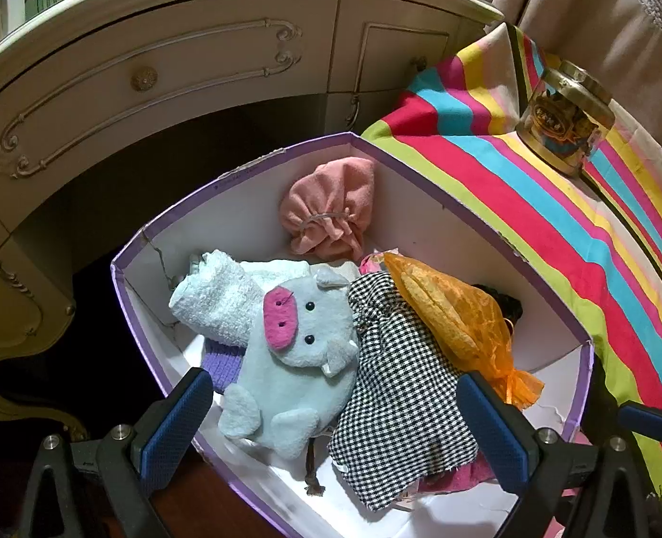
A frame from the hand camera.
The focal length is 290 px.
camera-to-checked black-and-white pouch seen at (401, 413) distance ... 15.3 cm
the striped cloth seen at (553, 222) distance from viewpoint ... 26.2 cm
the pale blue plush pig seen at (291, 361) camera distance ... 17.5 cm
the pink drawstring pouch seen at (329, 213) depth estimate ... 26.7 cm
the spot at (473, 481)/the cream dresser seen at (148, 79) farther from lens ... the cream dresser seen at (148, 79)
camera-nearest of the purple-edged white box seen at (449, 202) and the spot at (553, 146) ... the purple-edged white box seen at (449, 202)
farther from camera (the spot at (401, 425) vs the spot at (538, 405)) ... the spot at (538, 405)
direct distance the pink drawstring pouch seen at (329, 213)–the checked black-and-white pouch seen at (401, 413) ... 18.1 cm
